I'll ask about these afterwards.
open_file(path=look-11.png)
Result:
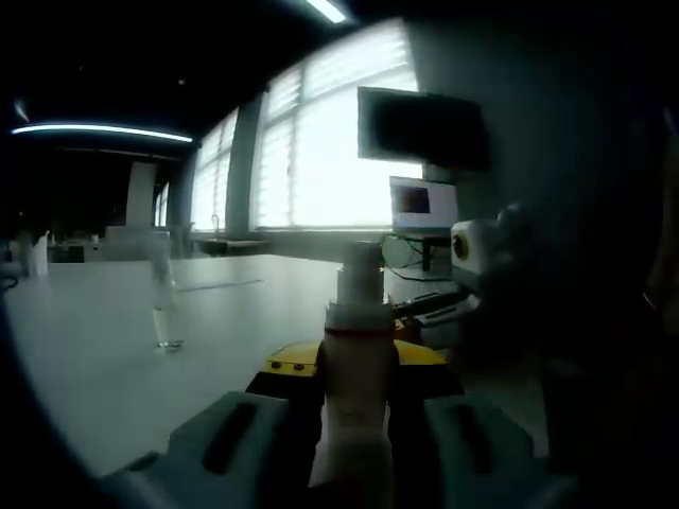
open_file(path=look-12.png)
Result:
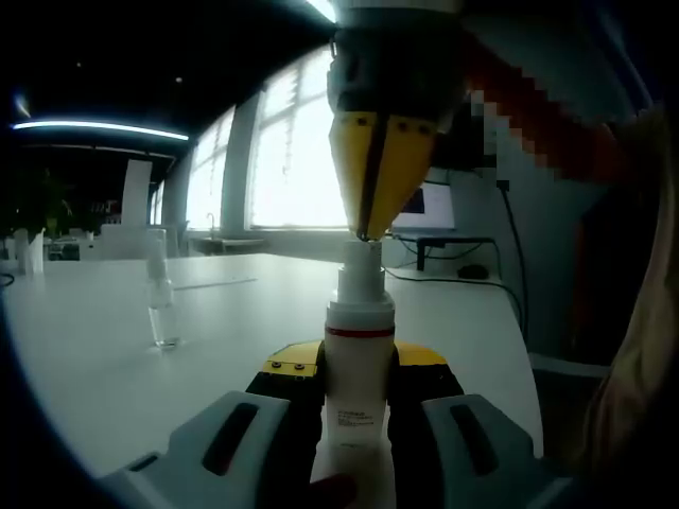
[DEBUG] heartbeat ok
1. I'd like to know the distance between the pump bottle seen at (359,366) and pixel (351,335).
1.4 centimeters
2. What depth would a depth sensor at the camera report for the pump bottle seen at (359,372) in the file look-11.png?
8.2 centimeters
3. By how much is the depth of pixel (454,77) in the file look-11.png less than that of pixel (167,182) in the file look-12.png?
319.0 centimeters
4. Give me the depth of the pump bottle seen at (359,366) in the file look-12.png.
8.0 centimeters
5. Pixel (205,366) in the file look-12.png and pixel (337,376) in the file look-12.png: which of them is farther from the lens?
Pixel (205,366) in the file look-12.png
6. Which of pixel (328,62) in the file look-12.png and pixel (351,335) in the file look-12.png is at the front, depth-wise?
Pixel (351,335) in the file look-12.png
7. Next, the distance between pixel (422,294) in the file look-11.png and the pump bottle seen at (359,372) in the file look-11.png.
39.8 centimeters
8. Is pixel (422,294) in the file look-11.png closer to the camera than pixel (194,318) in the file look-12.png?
No
